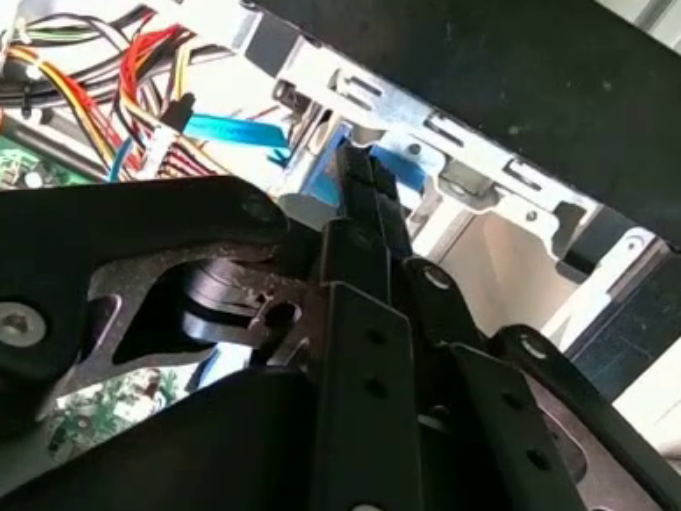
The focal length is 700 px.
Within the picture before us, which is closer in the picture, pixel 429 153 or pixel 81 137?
pixel 429 153

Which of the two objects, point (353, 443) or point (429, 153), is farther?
point (429, 153)

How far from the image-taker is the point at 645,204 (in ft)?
0.531

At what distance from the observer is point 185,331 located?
0.109 metres

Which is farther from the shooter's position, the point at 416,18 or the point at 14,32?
the point at 14,32

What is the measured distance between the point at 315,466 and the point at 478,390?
0.110 feet

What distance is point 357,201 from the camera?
141 mm

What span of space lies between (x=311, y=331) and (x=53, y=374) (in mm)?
37

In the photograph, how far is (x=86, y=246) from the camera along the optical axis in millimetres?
86

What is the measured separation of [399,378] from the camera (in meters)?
0.088

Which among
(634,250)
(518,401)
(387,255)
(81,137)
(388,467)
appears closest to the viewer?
(388,467)

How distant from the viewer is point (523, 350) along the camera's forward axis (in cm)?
12.3

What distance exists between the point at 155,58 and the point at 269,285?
16.8cm

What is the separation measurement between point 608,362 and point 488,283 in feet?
0.375

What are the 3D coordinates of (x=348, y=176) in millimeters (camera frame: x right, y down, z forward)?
(2, -17, 149)

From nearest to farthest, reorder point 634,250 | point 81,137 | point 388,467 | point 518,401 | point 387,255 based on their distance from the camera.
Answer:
point 388,467 → point 518,401 → point 387,255 → point 634,250 → point 81,137

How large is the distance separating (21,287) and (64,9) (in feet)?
0.909

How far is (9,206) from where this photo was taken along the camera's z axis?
0.084m

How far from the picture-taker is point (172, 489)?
0.068m

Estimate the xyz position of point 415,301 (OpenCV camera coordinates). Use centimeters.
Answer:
(1.3, 0.8, 12.5)

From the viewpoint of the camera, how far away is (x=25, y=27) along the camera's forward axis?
0.297 meters

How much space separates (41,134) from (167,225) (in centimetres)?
27.3

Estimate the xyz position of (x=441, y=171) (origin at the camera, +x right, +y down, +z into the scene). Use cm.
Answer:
(2.6, -2.2, 18.2)
